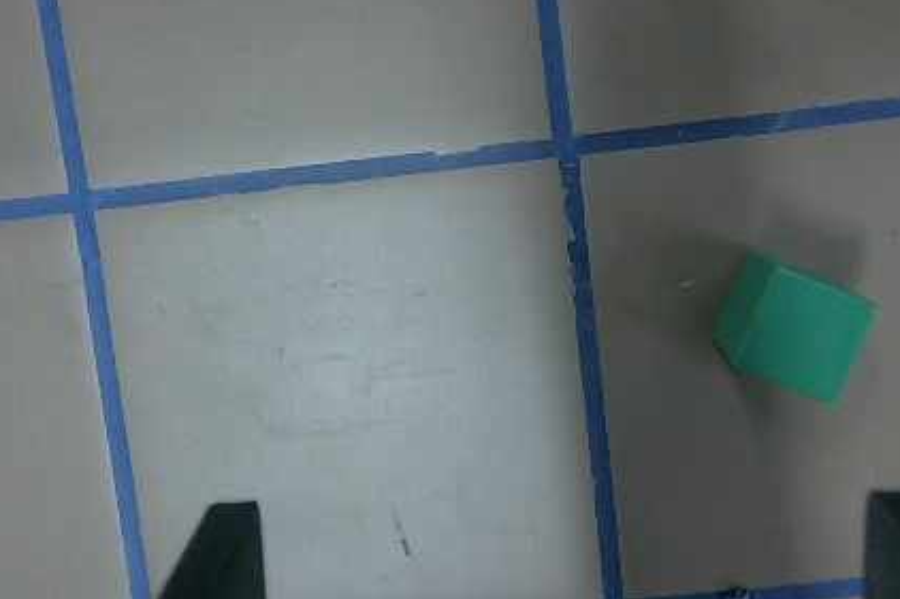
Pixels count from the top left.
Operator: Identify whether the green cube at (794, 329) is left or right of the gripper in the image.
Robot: For the green cube at (794, 329), it's right.
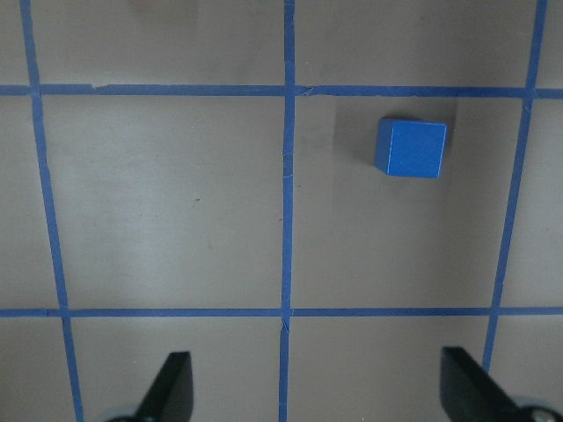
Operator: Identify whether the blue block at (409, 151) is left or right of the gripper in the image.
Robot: For the blue block at (409, 151), it's right.
